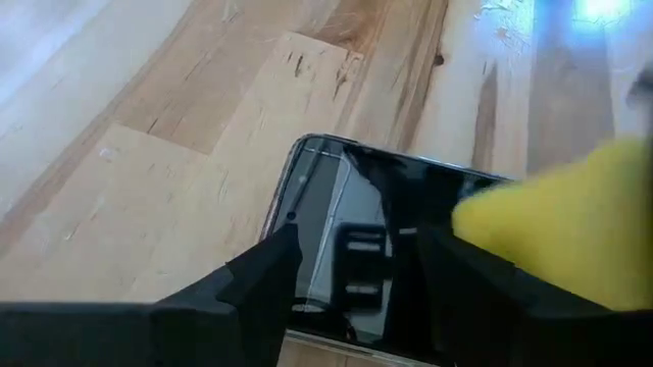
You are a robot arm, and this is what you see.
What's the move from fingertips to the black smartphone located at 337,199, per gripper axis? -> Expressed in the hand's own frame, the displacement to the black smartphone located at 337,199 is 0.8 centimeters to the left, 1.3 centimeters up and 1.0 centimeters forward.
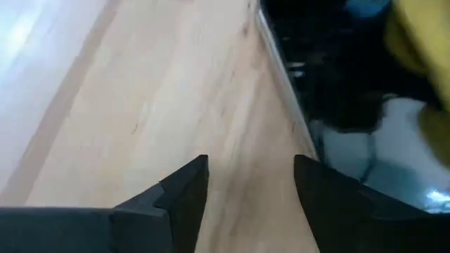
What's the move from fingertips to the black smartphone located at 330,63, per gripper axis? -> Expressed in the hand's own frame, the displacement to the black smartphone located at 330,63 is 4.5 centimeters to the right, 4.7 centimeters up and 3.0 centimeters forward.
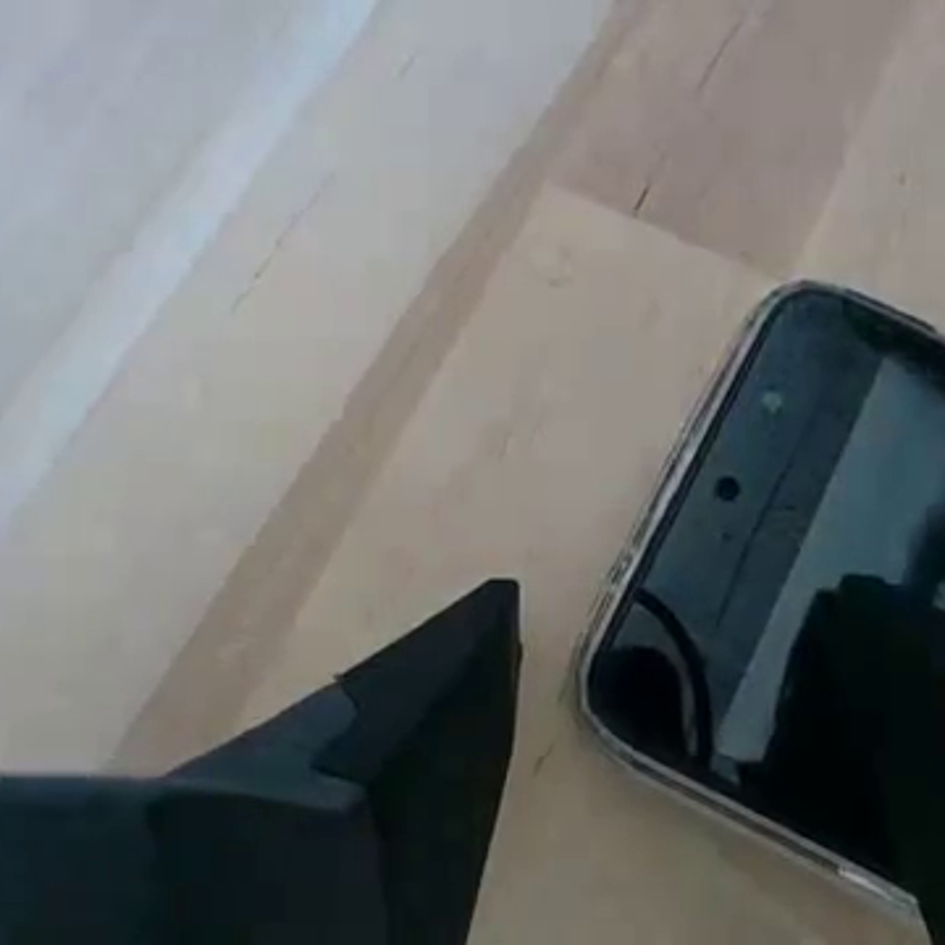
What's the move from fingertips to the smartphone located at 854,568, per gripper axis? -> Expressed in the hand's own frame, the displacement to the smartphone located at 854,568 is 2.2 centimeters to the right, 0.9 centimeters up and 0.1 centimeters forward.
